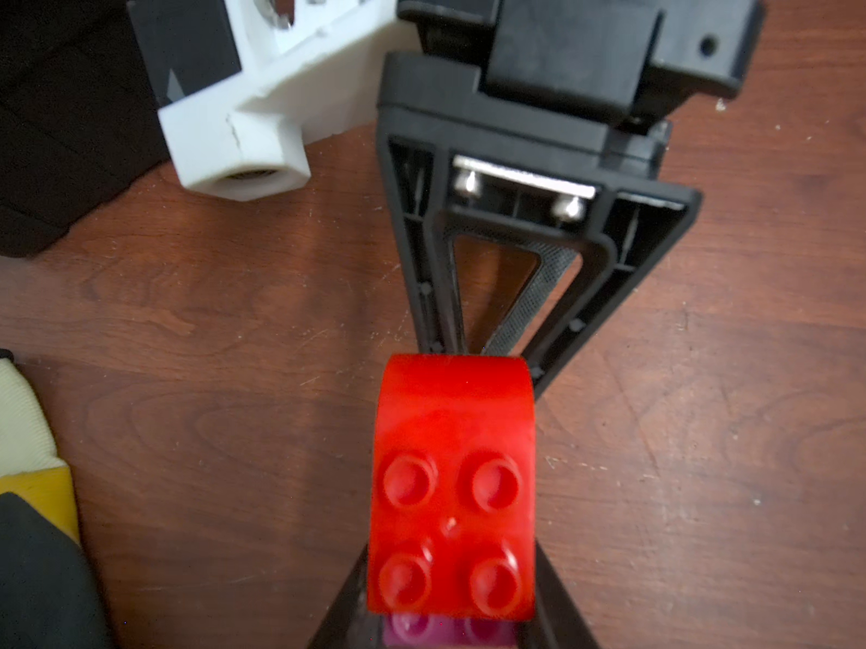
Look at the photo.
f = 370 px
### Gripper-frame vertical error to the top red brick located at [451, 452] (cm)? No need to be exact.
up 4 cm

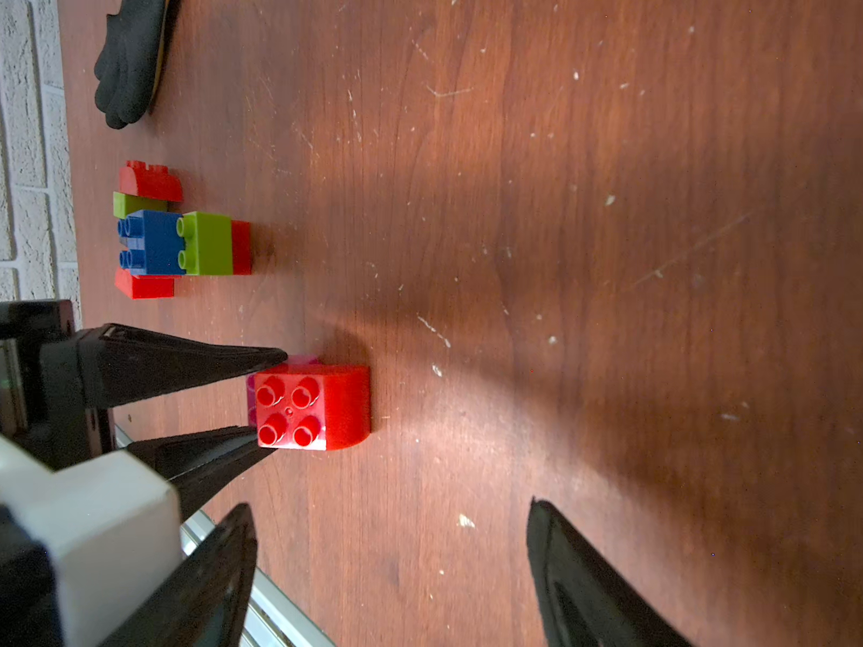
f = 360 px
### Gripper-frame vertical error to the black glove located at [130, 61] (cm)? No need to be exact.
up 13 cm

